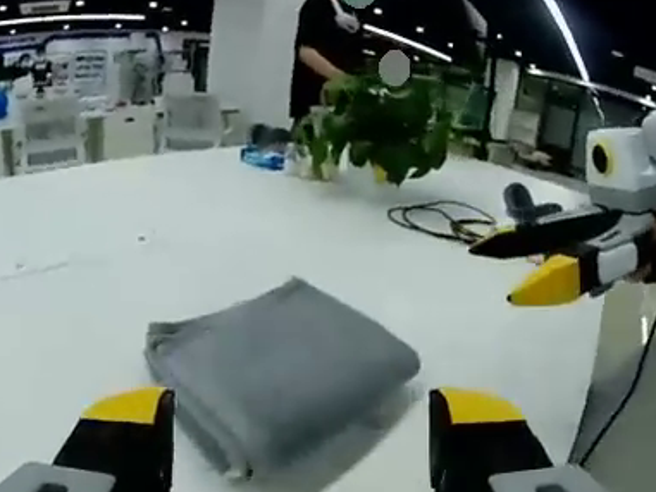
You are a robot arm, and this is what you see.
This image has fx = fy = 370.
Between the grey towel at 281,369 and the potted plant at 381,124, the one lying at greater depth is the potted plant.
When point 204,384 and point 264,42 are compared by distance to the camera, the closer is point 204,384.
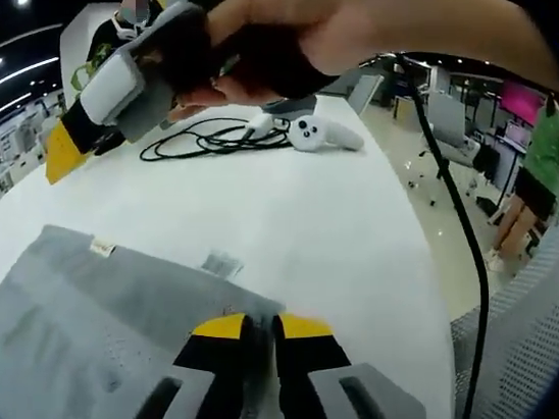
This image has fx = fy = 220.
Between the white controller at 323,134 and the small label at 103,247, the one lying at greater depth is the white controller.
When point 149,217 and point 119,338 are compared by distance to the camera, the closer is point 119,338.
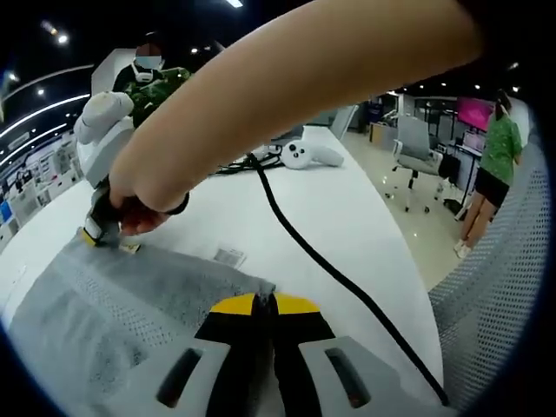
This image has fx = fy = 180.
Between the white table at 347,226 and the small label at 230,256, the one lying at greater depth is the white table.
When point 187,225 and point 268,160 are compared by distance to the camera, the closer is point 187,225.
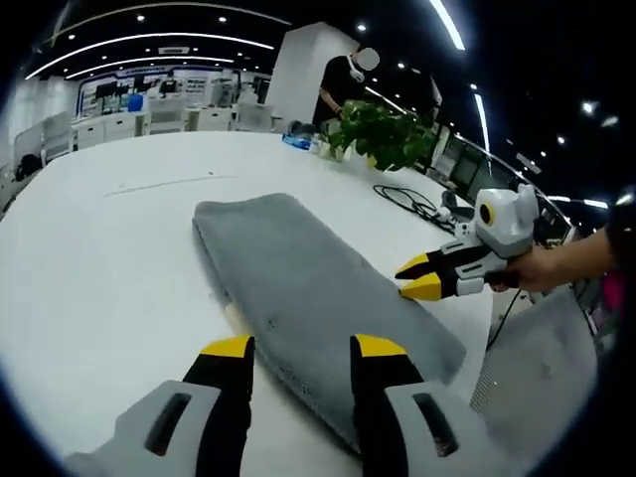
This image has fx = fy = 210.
Between the grey towel at 308,293 and the leafy plant at 383,134, the one lying at greater depth is the leafy plant.
When point 461,380 and the person at 343,84 are compared by distance to the camera, the closer is point 461,380.
